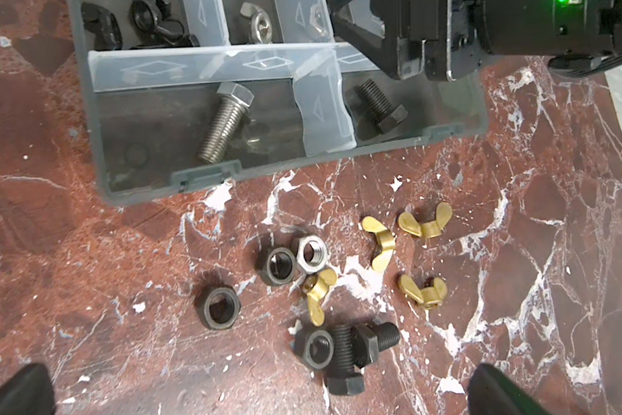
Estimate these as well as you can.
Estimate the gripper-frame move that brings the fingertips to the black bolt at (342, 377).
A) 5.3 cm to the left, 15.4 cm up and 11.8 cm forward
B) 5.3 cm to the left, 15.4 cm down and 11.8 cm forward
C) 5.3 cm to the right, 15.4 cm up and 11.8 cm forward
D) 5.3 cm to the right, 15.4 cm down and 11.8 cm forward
D)
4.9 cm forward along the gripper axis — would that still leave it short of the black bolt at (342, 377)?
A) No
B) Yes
B)
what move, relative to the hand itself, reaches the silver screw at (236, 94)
1.5 cm to the left, 0.3 cm up and 18.8 cm forward
